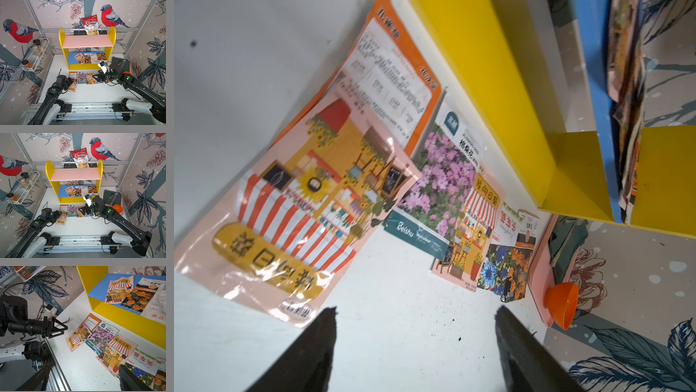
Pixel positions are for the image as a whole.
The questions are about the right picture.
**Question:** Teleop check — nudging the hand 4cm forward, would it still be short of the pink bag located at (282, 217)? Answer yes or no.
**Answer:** yes

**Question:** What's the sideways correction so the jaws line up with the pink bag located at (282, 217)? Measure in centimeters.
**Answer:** 10.3cm left

